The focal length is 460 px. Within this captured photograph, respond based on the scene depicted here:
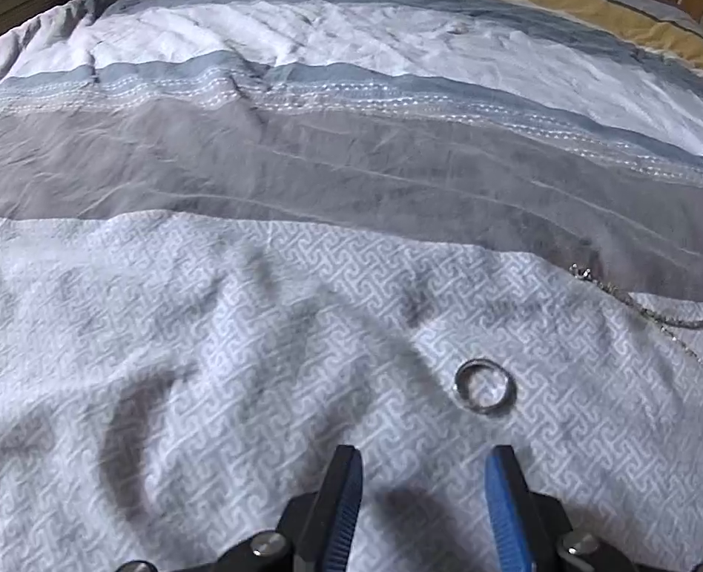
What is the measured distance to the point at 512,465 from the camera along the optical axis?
99 millimetres

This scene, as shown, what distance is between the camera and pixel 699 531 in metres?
0.113

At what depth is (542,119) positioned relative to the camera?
34.3cm

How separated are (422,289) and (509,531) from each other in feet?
0.386

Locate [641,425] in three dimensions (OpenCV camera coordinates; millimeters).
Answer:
(112, 53, 145)

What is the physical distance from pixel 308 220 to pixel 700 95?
825 mm

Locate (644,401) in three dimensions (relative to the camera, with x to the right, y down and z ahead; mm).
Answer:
(118, 45, 153)

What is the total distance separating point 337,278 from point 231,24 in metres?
0.486

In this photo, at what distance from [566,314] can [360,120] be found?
0.193 metres

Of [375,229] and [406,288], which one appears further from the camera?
[375,229]

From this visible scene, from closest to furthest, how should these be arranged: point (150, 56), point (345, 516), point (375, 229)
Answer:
point (345, 516) < point (375, 229) < point (150, 56)

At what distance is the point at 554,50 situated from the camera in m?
0.562

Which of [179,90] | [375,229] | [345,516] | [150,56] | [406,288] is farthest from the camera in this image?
[150,56]

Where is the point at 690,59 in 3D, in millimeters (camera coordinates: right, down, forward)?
(859, -652, 860)

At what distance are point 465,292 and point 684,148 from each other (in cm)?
37.5

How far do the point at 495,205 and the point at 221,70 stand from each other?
0.277 m

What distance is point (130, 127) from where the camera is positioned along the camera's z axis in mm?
292

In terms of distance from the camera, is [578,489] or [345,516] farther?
[578,489]

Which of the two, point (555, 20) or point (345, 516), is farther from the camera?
point (555, 20)

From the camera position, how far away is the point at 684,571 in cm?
10.2

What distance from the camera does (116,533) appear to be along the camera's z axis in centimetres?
10.9

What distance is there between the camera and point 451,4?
0.684 m

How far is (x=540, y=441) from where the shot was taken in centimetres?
14.1
